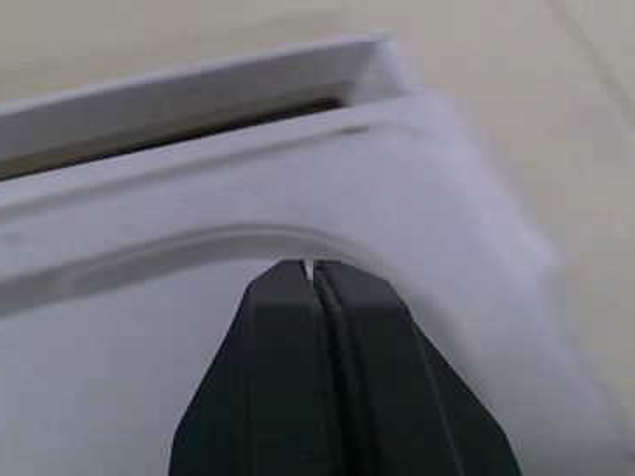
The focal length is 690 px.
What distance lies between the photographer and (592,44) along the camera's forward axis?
19.8 centimetres

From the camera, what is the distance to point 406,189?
0.377 ft

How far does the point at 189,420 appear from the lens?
0.213 feet

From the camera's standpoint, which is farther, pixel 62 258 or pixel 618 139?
pixel 618 139

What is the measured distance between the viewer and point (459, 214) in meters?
0.115

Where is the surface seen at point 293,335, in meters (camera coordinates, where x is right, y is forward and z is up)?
(-0.003, 0.072, -0.010)

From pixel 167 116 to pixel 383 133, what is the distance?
0.037 m

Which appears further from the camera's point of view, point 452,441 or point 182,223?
point 182,223

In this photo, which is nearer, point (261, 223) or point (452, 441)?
point (452, 441)

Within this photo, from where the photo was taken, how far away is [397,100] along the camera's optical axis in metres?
0.127

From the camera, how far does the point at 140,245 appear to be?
96 mm

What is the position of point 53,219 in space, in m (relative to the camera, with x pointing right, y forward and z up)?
(-0.037, 0.093, 0.003)

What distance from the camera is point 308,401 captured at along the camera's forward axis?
0.213 feet

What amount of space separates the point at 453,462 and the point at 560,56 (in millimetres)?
155

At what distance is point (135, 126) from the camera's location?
110 millimetres

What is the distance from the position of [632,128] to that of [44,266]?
0.159 metres

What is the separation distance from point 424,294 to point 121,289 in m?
0.045

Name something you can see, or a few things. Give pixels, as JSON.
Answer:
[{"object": "white moulded insert", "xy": [48, 398]}]
